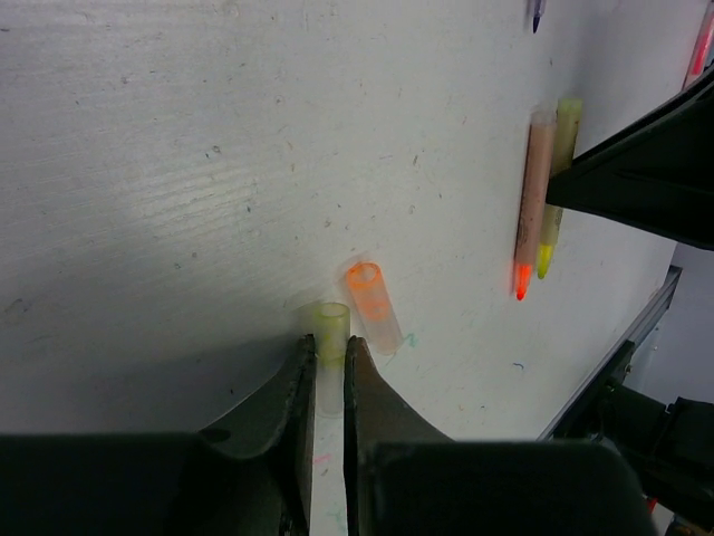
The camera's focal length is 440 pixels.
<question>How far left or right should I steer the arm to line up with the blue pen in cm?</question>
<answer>8.0 cm to the right</answer>
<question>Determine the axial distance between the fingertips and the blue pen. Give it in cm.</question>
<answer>~11.3 cm</answer>
